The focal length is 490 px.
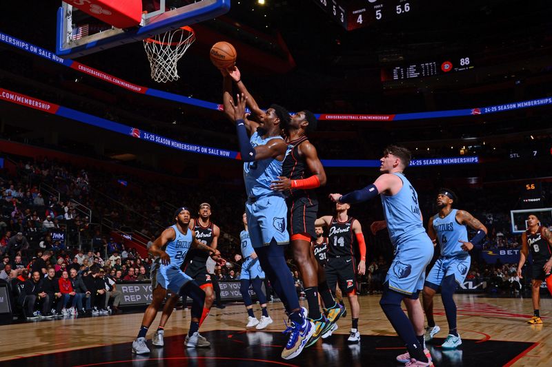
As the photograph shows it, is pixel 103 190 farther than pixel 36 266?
Yes

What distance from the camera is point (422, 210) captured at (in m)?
33.3

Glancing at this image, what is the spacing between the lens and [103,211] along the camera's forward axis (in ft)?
74.0

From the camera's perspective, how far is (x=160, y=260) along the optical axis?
244 inches

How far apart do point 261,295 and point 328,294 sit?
3458 millimetres

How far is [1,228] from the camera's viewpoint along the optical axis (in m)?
15.2

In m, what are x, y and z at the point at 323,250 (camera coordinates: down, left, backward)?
(1.32, -0.92, -9.48)

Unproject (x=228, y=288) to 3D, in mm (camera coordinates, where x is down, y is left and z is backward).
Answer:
(3895, 1755, -18047)

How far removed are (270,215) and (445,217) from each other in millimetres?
2847

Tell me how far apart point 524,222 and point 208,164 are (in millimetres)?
20899

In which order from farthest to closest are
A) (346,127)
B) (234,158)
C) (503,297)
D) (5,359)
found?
(346,127) > (234,158) > (503,297) > (5,359)

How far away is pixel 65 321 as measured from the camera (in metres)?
11.0

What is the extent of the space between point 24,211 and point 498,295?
18.0m

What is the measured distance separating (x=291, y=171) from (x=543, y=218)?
22.5m

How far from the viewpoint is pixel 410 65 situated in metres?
33.0

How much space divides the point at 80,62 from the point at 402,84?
20.9 m

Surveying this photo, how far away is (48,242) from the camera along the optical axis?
15758 mm

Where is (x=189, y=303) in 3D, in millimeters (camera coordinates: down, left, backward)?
(4011, 2893, -16234)

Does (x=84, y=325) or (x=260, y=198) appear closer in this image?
(x=260, y=198)

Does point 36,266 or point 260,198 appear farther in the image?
point 36,266

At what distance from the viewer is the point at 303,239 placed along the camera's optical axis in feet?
17.6

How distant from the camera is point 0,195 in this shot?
57.7 feet

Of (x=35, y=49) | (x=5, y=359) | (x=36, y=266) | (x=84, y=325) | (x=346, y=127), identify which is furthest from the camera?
(x=346, y=127)
